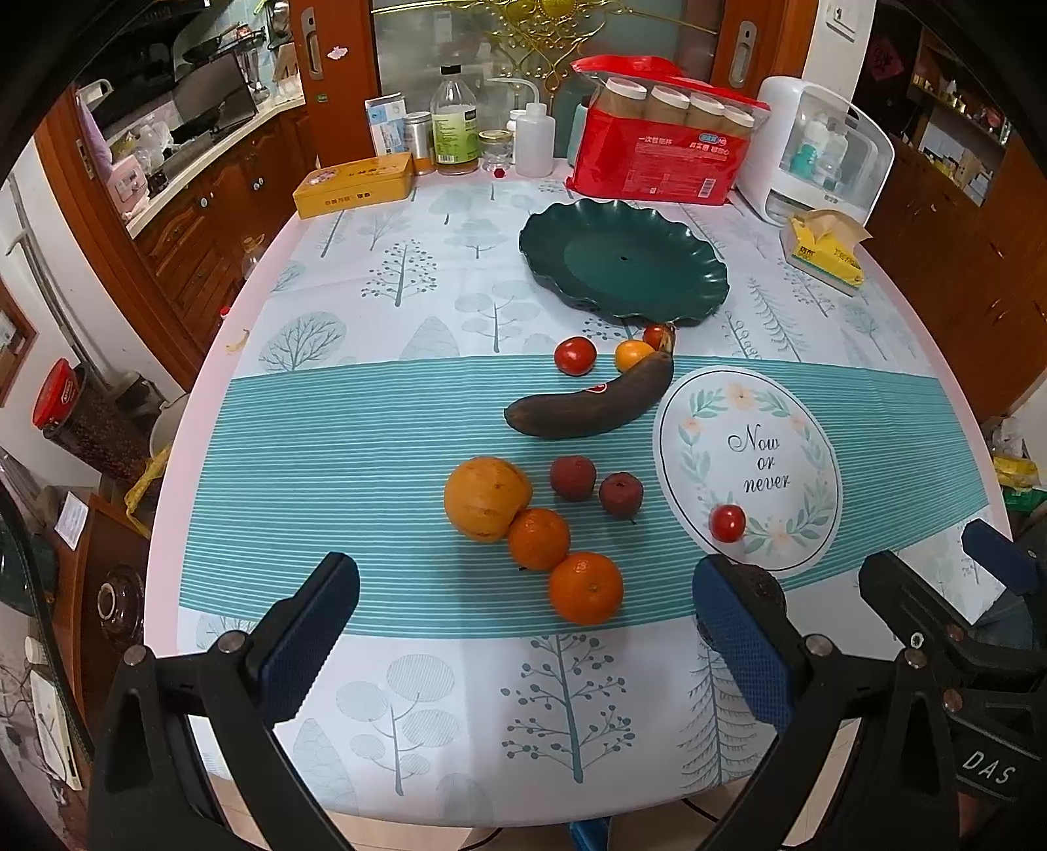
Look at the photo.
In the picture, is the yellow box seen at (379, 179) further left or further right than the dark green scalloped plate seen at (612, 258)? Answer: Left
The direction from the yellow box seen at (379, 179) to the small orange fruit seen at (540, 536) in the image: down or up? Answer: Down
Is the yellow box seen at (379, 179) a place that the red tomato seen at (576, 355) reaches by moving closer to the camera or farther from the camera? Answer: Farther
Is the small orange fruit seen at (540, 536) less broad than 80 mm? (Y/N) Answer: Y
